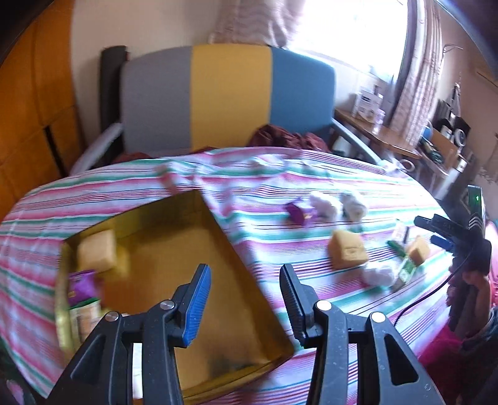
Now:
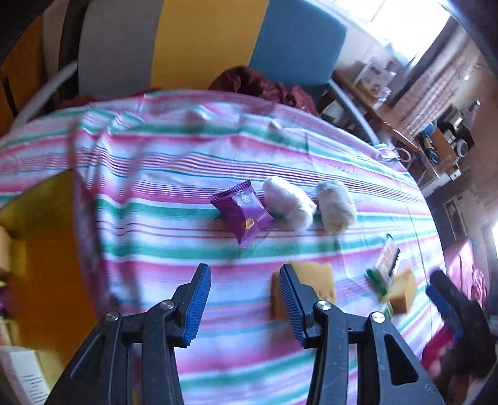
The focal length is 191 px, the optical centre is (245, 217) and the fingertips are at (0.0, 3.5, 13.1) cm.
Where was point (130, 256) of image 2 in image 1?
[243, 238]
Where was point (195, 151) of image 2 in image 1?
[263, 184]
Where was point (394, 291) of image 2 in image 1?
[410, 250]
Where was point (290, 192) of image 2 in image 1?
[324, 199]
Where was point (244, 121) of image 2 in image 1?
[287, 163]
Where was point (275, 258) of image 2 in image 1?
[324, 237]
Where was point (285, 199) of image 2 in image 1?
[322, 203]
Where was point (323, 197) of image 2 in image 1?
[344, 199]
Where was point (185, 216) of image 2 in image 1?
[268, 218]
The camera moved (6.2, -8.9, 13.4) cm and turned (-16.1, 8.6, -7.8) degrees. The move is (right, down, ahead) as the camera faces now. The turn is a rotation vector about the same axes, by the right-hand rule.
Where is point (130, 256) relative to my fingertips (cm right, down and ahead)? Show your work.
Same point in image 1: (243, 238)
Lens distortion: too large to triangulate
Depth by eye ~ 15.4 cm
Right of the camera ~ -10.8 cm
Down from the camera ~ 3.7 cm
From the fingertips = (right, down, depth) - fingertips = (-10.8, 3.7, 15.4) - (0.0, 3.5, 13.1) = (-10.8, 0.2, 2.3) cm
Between the fingers? no
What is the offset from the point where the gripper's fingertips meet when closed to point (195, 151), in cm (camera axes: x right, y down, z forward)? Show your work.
Same point in image 1: (263, 184)
Lens distortion: too large to triangulate
Depth by eye ~ 23.2 cm
Right of the camera ~ -6.4 cm
Down from the camera ~ -8.5 cm
From the fingertips = (right, down, depth) - fingertips = (-6.4, -8.5, 23.2) - (0.0, 3.5, 13.1) = (-6.4, -12.0, 10.1) cm
Between the fingers? no
